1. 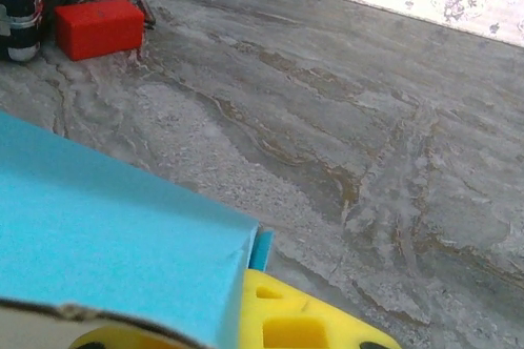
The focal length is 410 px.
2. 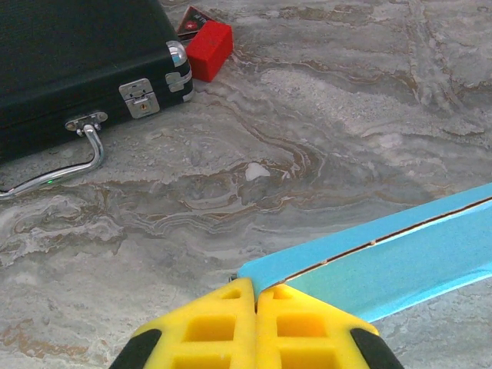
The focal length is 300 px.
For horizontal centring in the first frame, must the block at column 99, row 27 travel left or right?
right

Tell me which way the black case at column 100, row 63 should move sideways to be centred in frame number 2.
right

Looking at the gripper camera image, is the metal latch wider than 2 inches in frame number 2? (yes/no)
no

